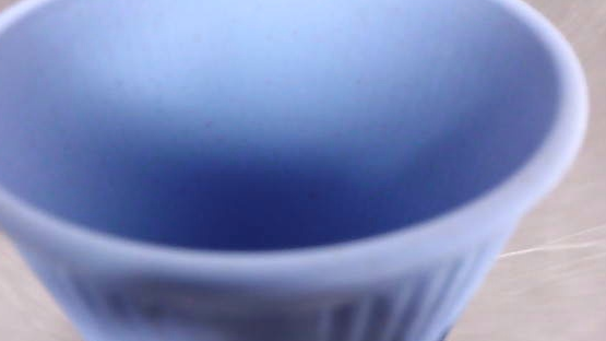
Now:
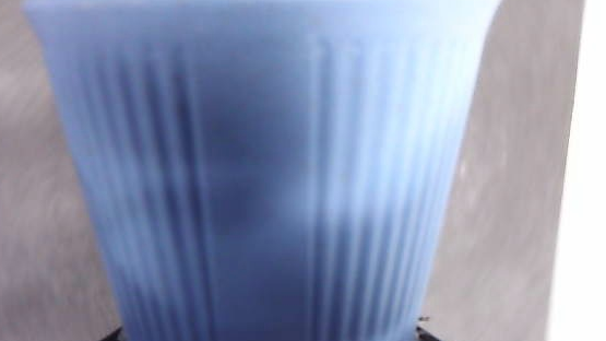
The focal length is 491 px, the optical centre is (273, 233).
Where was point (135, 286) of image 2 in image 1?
moved
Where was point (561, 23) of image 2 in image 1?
out of view
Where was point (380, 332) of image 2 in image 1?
moved
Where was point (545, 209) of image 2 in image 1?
out of view
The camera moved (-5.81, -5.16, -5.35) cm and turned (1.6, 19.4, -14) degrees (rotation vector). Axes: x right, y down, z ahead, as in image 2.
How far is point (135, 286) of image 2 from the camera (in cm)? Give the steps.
Same point in image 1: it moved, so can't triangulate
Estimated depth ≈ 7.9 cm
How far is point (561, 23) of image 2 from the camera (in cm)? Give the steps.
Same point in image 1: out of view, so can't triangulate
Estimated depth ≈ 52.2 cm
